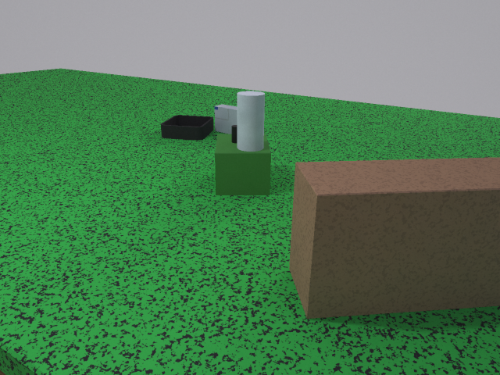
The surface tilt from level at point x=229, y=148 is 0 deg.
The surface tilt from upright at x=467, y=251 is 0 deg.
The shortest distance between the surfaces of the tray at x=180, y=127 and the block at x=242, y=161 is 0.159 meters.
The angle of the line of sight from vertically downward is 68 deg.
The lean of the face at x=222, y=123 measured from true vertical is 0 deg.
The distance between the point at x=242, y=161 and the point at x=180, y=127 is 0.267 meters.
